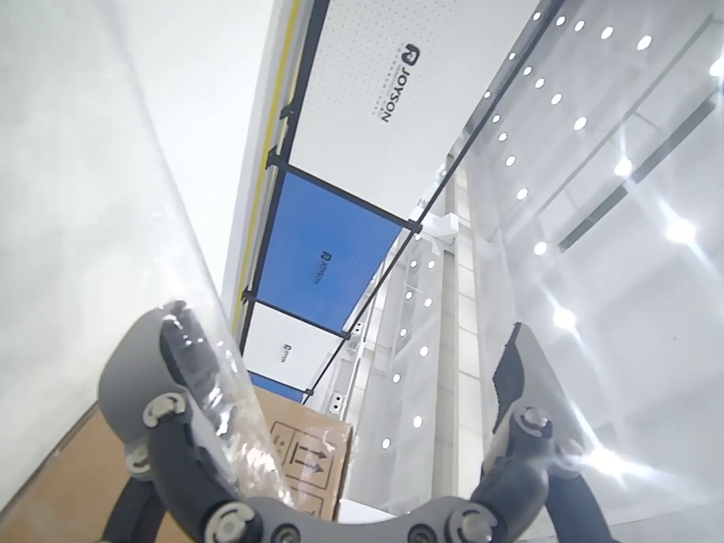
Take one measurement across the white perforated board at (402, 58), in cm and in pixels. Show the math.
True size ≈ 91.5 cm
Edge pixels: (327, 15), (477, 102)
Size in pixels = √((477 − 327)² + (102 − 15)²) = 173 px
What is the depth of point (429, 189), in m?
2.139
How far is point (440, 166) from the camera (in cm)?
202.6
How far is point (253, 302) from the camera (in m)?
3.239
